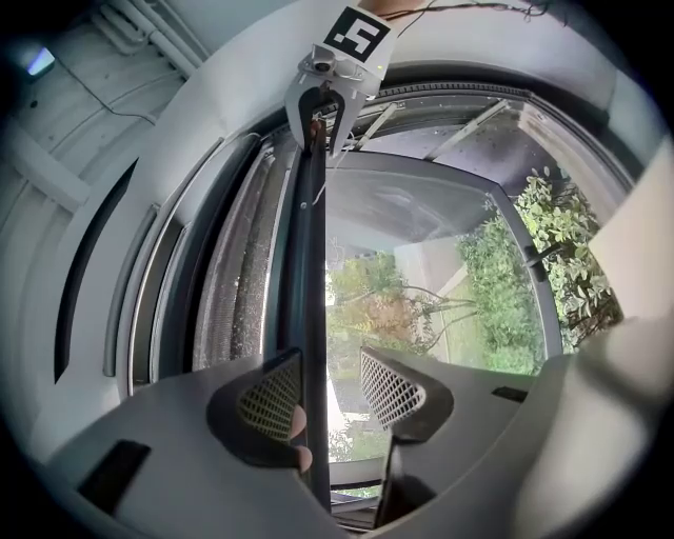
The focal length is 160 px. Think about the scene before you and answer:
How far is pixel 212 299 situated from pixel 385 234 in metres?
0.72

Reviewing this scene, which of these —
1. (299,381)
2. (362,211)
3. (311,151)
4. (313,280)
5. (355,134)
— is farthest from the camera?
(362,211)

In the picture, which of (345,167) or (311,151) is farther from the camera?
(345,167)

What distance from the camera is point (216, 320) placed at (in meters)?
0.17

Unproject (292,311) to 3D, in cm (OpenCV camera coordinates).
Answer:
(-3.3, 3.2, 11.7)

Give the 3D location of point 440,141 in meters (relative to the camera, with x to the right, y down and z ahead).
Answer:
(0.304, -0.369, 0.337)

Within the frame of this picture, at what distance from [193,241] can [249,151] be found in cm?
24.9

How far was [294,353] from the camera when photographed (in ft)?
0.31

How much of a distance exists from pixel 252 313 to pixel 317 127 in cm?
30.7

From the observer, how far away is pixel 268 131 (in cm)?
32.1

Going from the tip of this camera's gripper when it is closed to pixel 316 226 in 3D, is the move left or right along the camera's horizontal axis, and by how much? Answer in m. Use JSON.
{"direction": "left", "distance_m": 0.025}

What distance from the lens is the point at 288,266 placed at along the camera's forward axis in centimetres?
12.9

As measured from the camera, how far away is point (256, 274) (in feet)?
0.81

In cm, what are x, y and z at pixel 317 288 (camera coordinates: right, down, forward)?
(-1.4, 1.6, 12.4)

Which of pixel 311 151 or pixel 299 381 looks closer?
pixel 299 381

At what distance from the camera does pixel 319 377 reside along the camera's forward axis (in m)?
0.10

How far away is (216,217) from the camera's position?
20.9cm

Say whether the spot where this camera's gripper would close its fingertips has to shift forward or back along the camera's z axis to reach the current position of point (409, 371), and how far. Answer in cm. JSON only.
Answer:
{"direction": "back", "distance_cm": 4.2}

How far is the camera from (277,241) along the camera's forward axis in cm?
13.6

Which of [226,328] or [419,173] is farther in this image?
[419,173]

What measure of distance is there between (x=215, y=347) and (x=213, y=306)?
5.1 centimetres

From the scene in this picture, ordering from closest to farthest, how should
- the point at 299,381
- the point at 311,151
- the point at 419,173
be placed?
the point at 299,381 < the point at 311,151 < the point at 419,173

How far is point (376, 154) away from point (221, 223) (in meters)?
0.41

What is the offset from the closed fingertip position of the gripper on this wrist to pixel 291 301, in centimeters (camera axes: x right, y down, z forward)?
(-4.2, -2.8, 0.9)

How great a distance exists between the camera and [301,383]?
96 mm

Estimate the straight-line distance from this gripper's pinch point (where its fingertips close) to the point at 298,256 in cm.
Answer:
7.8

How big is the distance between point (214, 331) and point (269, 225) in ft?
0.68
